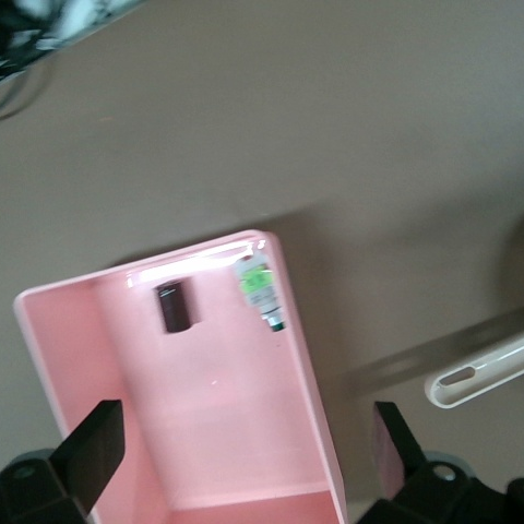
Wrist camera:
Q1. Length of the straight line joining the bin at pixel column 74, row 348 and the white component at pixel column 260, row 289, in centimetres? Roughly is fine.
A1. Close to 20 centimetres.

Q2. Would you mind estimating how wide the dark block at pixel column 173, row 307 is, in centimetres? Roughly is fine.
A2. 3 centimetres or so.

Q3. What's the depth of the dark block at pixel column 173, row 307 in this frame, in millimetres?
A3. I'd estimate 447 millimetres.

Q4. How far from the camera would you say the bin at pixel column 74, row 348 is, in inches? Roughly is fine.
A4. Depth: 17 inches.

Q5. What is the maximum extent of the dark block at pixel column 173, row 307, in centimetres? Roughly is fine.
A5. It's about 5 centimetres long.

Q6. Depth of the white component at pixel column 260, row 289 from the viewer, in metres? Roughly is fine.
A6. Somewhere near 0.42 metres.

